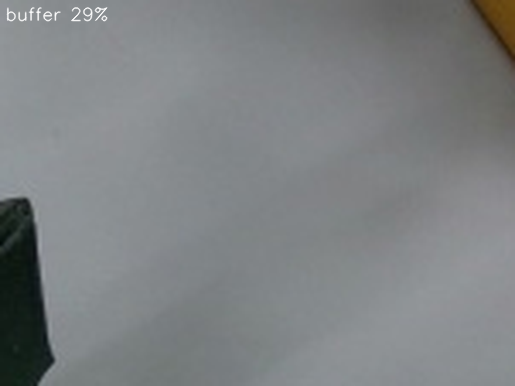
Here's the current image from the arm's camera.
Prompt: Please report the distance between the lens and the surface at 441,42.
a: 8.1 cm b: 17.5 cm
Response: b

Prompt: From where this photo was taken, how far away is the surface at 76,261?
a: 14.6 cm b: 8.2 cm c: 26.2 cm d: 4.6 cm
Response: a

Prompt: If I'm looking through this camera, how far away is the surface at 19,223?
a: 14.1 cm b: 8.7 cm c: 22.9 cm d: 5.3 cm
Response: b

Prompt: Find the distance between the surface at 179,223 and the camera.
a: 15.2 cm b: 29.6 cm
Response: a

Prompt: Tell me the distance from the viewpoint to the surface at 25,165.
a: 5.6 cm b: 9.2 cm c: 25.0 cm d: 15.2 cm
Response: d

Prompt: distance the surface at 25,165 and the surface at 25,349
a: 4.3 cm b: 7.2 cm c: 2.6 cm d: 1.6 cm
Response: b

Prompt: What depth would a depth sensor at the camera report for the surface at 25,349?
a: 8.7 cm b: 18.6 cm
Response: a

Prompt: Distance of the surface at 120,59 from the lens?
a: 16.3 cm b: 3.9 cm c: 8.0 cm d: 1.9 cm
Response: a

